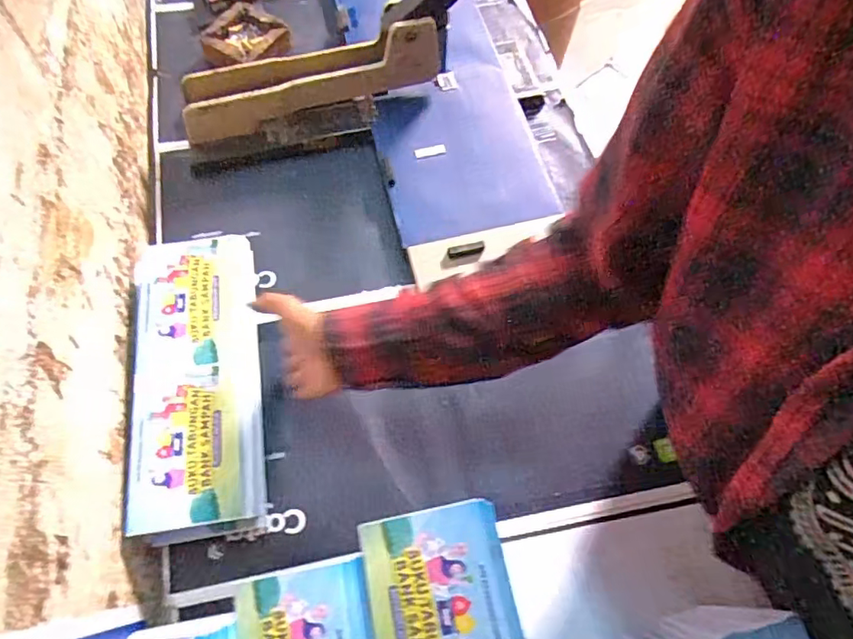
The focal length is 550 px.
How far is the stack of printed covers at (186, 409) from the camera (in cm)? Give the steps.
Endpoints: (194, 241), (194, 540)
Real size ≈ 32.2 cm
Apparent size = 540 - 241 = 299 px
Depth = focal length * real size / apparent size = 550 * 32.2 / 299 = 59.2 cm
